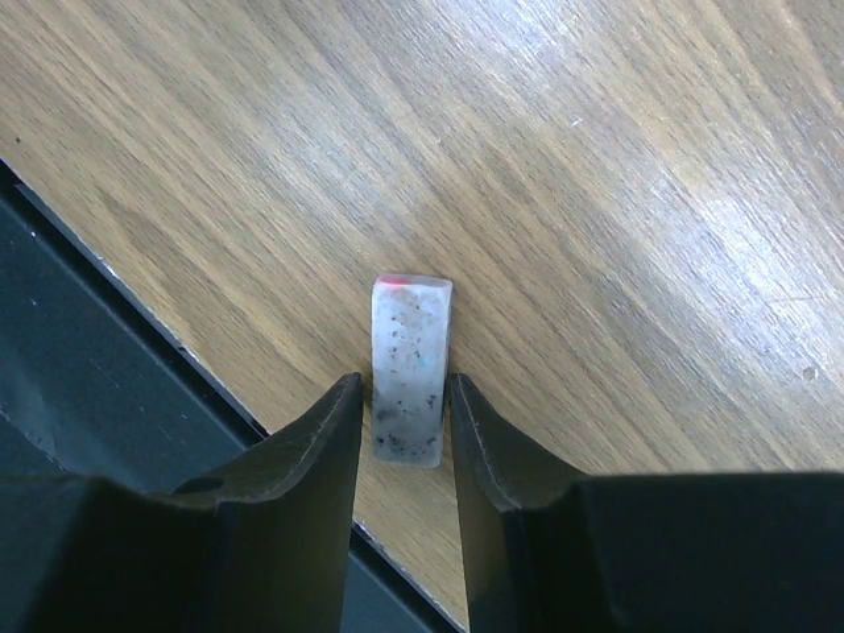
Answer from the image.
The distance separating the small beige speckled block seen at [412, 369] and the black base rail seen at [104, 343] is roughly 10 cm.
The width across the small beige speckled block works out to 2 cm.
The longest measurement of the small beige speckled block is around 5 cm.
The camera is separated from the black base rail by 17 cm.
